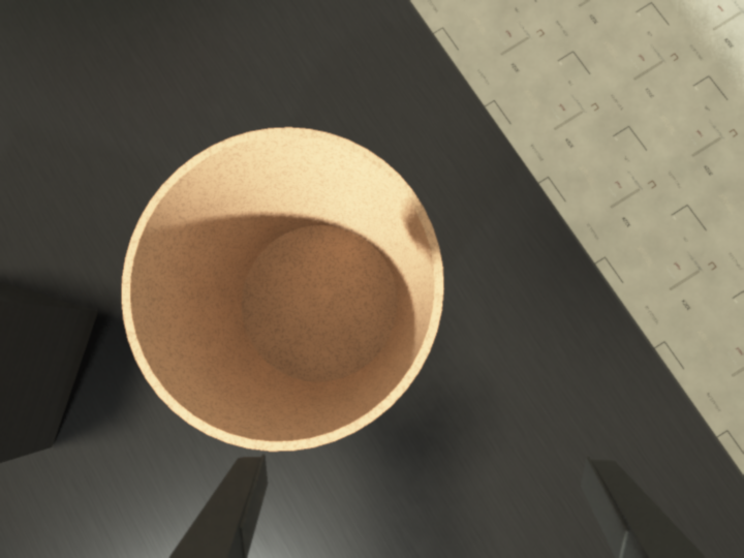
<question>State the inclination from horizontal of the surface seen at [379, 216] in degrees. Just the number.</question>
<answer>81</answer>
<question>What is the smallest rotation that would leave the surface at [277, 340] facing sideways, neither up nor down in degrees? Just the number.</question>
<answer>90</answer>
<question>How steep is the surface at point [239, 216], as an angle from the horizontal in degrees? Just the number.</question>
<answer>81</answer>
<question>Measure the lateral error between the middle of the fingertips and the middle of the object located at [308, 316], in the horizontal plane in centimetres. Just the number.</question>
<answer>6.5</answer>
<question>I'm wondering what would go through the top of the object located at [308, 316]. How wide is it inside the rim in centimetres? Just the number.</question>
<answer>10.1</answer>
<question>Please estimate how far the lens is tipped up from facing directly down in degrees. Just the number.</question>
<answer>8</answer>
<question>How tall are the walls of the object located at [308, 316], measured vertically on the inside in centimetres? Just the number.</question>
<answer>8.2</answer>
